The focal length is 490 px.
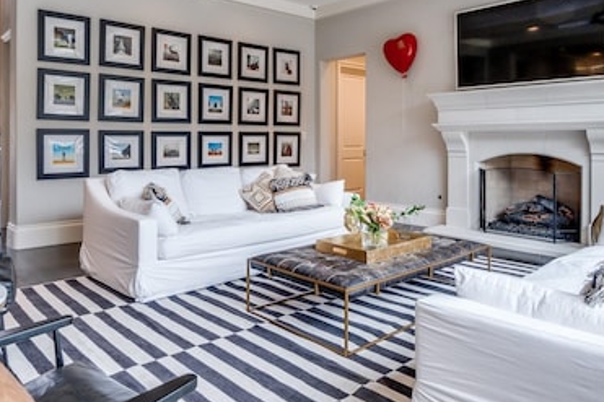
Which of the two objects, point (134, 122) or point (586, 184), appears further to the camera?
point (134, 122)

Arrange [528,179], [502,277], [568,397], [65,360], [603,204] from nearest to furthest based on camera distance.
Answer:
[568,397], [502,277], [65,360], [603,204], [528,179]

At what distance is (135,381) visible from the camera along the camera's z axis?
2.42m

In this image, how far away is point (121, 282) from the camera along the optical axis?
11.9 feet

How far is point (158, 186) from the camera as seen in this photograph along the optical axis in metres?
4.17

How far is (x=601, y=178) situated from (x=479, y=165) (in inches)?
50.3

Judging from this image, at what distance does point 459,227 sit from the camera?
5.76 metres

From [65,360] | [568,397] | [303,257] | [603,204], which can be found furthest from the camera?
[603,204]

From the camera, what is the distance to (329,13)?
6989 mm

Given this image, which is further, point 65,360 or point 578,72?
point 578,72

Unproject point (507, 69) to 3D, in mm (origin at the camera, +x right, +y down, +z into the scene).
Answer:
(2253, -1464, 5229)

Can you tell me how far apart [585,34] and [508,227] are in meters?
2.14

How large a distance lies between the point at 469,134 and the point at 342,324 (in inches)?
132

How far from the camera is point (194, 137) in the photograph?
6.18 m

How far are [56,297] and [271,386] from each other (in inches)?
80.2

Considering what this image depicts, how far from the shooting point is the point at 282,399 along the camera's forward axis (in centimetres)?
228

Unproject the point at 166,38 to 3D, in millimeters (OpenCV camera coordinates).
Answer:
(-1658, -2006, 5746)

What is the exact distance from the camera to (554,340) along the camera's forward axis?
1.44 meters

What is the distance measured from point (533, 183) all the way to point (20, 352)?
505cm

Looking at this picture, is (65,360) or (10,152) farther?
(10,152)

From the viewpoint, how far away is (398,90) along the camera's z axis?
6.37 meters

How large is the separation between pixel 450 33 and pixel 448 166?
1.61 meters

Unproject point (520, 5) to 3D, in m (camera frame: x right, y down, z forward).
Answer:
(2.35, -2.11, 5.04)
